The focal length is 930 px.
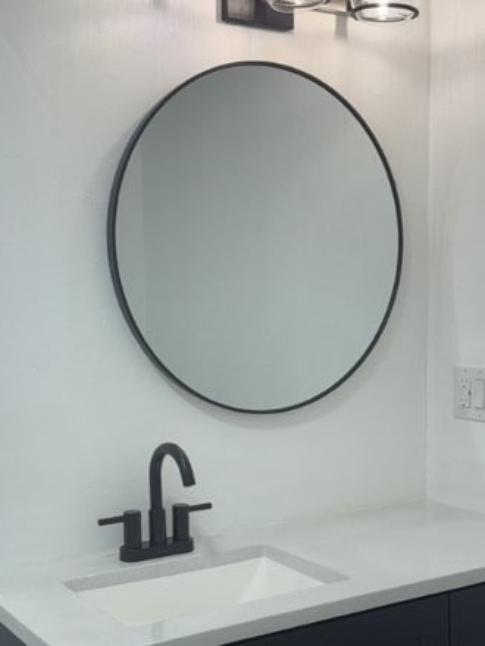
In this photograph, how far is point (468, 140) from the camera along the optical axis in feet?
7.04

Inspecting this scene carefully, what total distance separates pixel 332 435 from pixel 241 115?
736 millimetres

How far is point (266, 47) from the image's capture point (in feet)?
6.61

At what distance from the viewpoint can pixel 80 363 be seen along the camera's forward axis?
181 centimetres

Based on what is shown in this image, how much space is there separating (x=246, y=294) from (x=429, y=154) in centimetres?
61

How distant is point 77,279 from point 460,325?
91 cm

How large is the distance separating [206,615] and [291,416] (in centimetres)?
68

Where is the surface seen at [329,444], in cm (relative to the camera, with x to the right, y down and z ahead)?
(20, 28, 211)

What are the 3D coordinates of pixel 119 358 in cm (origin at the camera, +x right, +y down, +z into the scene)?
(-24, 7, 185)

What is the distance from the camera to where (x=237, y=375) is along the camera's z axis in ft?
6.48

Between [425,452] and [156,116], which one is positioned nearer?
[156,116]

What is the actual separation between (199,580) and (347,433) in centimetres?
53

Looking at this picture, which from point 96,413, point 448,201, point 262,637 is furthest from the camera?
point 448,201

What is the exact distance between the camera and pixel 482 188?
211 cm

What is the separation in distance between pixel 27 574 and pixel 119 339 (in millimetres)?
483

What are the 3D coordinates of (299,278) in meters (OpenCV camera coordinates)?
(0.13, -0.10, 2.06)

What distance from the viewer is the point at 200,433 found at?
6.39ft

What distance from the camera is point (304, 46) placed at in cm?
206

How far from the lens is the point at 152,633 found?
1.38 meters

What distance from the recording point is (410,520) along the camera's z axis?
206cm

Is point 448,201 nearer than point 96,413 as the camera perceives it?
No

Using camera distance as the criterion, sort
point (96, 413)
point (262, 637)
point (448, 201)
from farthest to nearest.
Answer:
point (448, 201) → point (96, 413) → point (262, 637)

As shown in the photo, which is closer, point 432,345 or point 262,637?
point 262,637
